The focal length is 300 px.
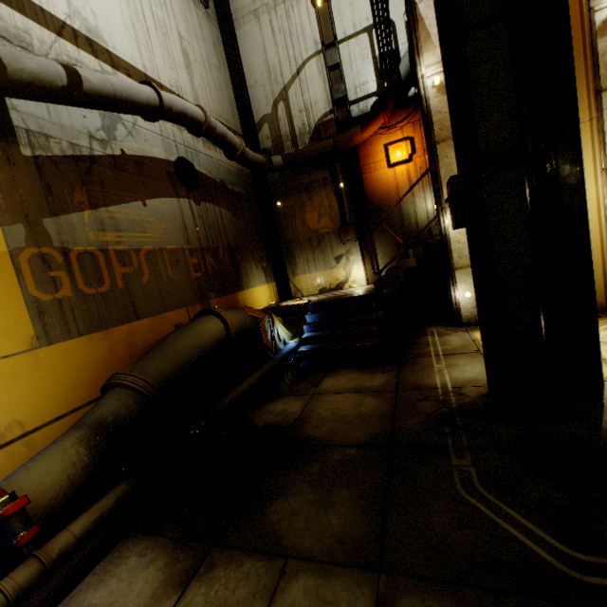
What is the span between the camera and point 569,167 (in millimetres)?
3541

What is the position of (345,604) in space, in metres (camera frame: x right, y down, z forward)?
(0.29, 2.07, 2.09)

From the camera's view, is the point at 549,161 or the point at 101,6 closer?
the point at 549,161

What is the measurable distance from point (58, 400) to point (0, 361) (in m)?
0.91

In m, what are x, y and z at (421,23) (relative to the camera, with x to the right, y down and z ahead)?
(2.65, -6.28, 6.80)

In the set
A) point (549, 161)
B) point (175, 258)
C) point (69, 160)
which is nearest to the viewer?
point (549, 161)

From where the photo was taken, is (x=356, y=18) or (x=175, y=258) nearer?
(x=175, y=258)

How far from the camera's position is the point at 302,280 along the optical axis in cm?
1162

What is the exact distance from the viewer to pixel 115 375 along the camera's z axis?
14.3ft

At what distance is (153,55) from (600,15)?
952 cm

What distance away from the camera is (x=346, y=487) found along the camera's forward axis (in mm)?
3156

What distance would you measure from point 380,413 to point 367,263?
6988mm

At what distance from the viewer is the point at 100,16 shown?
241 inches

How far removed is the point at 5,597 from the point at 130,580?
91cm

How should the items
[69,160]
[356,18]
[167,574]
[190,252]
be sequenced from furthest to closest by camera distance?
[356,18]
[190,252]
[69,160]
[167,574]

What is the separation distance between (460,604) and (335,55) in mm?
12439

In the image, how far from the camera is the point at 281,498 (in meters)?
3.19

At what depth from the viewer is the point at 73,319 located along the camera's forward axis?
15.7ft

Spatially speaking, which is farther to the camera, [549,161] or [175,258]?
[175,258]

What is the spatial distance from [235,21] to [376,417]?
44.6ft

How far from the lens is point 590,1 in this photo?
5824 mm

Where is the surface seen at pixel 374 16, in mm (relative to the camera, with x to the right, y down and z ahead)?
(1794, -7286, 7707)

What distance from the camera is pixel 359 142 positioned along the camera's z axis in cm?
962
